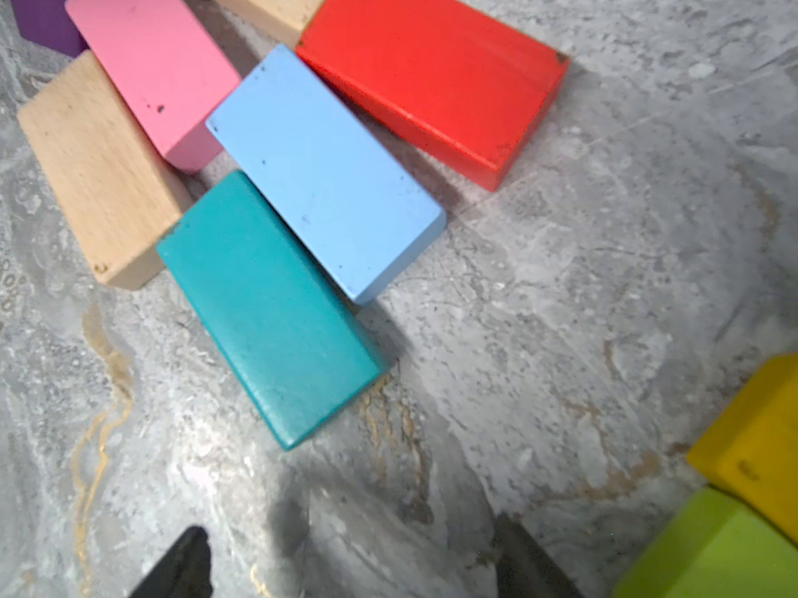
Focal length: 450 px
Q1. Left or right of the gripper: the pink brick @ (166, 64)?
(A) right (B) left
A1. (B)

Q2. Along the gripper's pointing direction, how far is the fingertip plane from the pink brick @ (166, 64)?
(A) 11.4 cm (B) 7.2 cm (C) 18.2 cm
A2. (B)

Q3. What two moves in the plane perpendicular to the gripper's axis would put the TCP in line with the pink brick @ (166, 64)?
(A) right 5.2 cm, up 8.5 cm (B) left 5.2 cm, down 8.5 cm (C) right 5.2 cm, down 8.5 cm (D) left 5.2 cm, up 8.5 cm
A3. (D)

